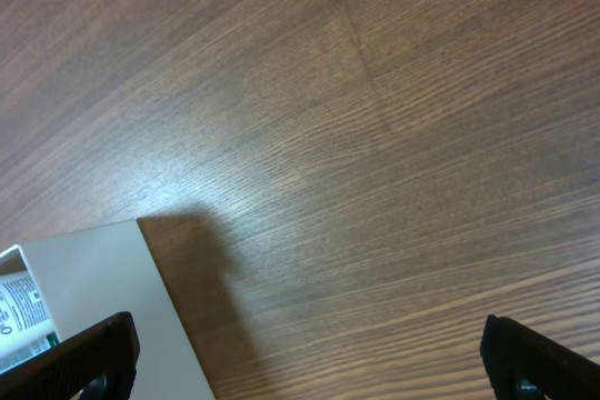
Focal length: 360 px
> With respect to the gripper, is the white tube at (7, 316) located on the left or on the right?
left
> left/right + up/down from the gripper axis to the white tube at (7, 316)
left: 8.4 in, down: 4.1 in
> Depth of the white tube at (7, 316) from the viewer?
9.6 in
